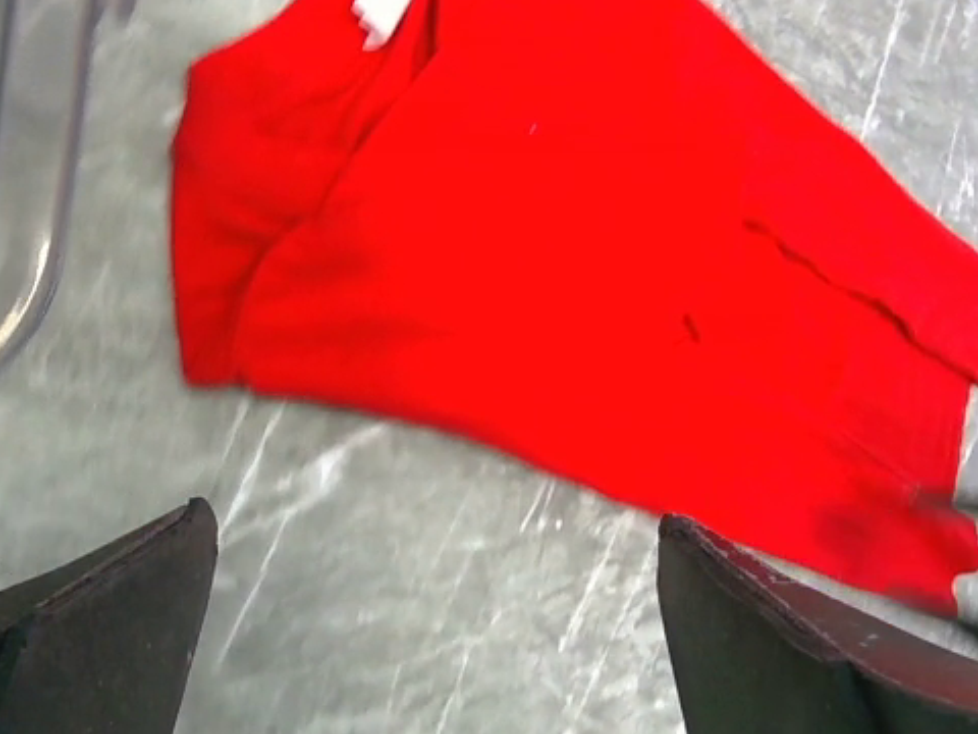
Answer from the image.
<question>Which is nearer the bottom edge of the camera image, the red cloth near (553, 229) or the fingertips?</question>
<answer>the fingertips</answer>
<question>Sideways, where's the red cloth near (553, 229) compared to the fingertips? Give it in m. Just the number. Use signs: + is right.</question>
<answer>+0.041</answer>
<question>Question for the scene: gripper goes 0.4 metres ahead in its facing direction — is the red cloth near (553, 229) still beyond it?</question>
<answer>no</answer>
